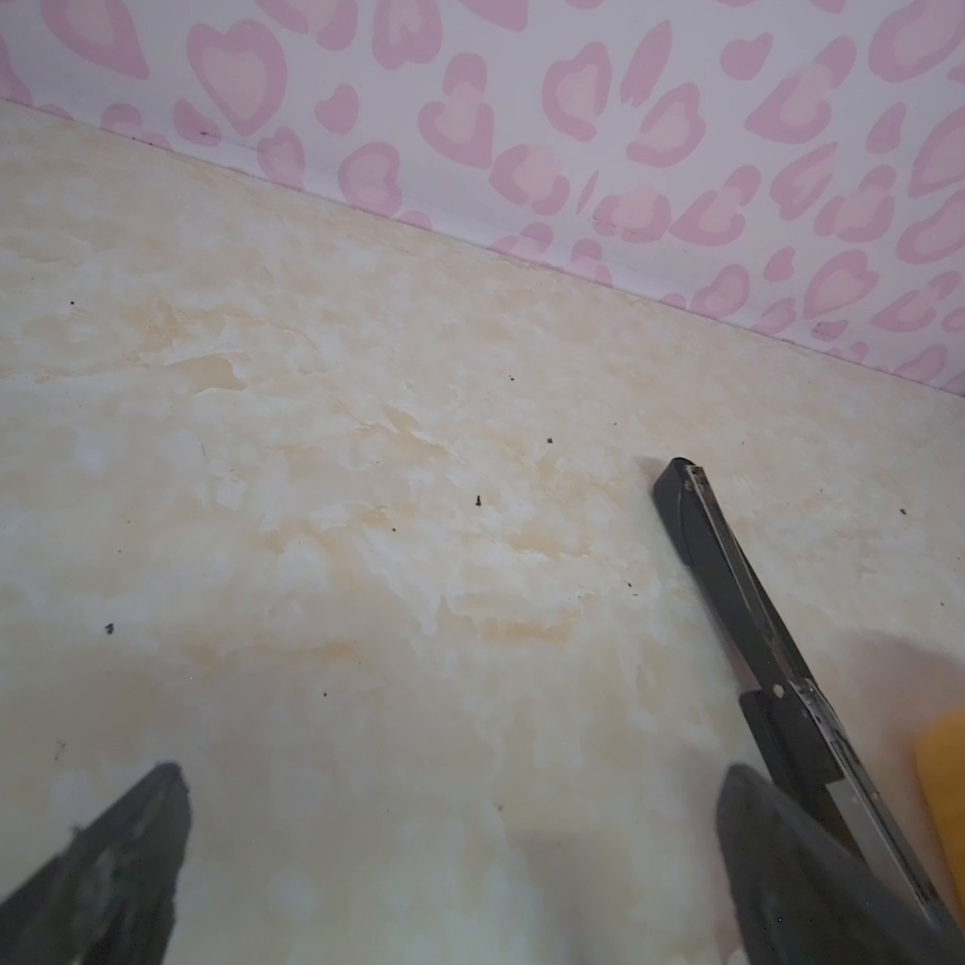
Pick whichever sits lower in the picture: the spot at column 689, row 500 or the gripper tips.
the gripper tips
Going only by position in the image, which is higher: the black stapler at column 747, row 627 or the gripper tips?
the black stapler at column 747, row 627
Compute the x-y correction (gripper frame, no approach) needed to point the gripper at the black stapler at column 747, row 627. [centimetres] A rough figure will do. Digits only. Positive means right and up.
(+17, -12)
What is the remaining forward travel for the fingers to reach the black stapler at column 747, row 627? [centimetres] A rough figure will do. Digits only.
18
